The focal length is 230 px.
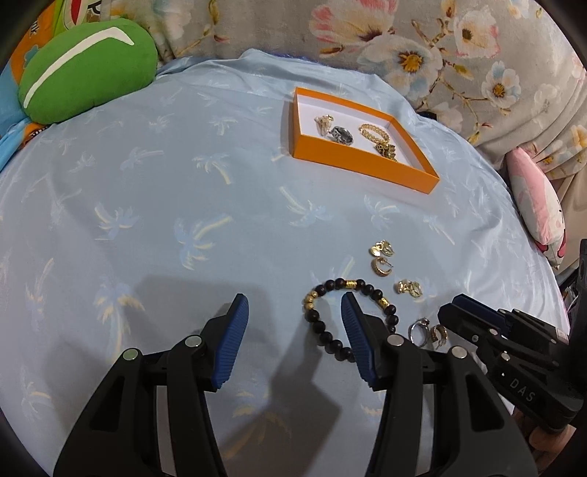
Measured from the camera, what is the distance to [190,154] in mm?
206

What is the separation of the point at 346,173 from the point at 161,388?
26.4 centimetres

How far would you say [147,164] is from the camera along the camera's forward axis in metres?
0.184

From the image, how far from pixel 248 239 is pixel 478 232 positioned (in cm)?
34.1

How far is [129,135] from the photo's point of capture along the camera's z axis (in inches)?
8.16

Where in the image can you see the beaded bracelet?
[320, 325]

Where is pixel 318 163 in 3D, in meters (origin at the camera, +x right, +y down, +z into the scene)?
(0.029, -0.086, 0.249)

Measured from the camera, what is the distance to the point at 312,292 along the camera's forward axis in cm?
14.4

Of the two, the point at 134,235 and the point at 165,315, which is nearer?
the point at 165,315

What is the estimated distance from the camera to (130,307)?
0.107 metres

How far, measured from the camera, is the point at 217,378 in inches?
2.46

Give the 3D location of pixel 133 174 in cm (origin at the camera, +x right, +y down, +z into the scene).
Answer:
(-15.5, -6.2, 17.2)

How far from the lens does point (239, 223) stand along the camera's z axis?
0.168 meters

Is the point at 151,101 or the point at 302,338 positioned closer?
the point at 302,338

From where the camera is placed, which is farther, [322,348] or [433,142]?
[433,142]

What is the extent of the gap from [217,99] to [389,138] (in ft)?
0.982

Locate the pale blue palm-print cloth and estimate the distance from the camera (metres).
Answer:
(154, 205), 0.157 metres

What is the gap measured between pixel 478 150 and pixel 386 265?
2.288ft

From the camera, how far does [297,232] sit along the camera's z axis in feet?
0.580
